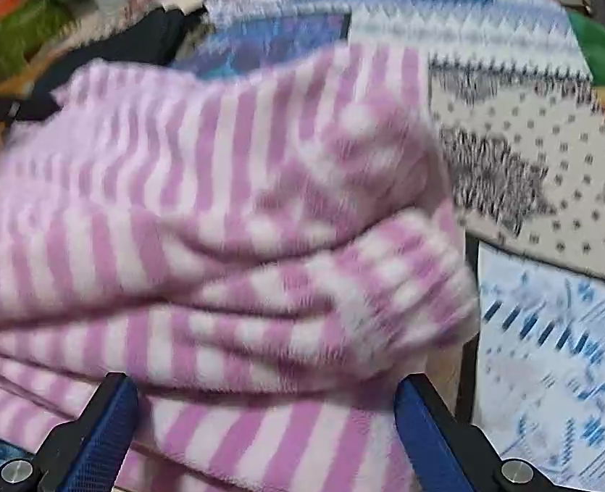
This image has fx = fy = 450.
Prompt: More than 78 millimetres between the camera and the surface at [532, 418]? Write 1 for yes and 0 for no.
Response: 1

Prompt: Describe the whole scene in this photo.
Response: A soft, fuzzy garment with pink and white stripes lies rumpled in front of two gripper fingers. Beneath it is a patchwork-style cover with panels of different patterns, including blue-and-white and dark-on-beige designs. Something black is partly visible at the upper left.

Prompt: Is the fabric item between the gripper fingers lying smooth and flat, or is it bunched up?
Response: It is bunched up, with several creases and folds.

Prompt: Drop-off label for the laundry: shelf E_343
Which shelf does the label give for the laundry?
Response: The label gives shelf E_343.

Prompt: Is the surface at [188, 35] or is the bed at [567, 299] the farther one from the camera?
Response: surface at [188, 35]

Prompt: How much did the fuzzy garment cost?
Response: The photo can't show what the garment cost, so I can't tell.

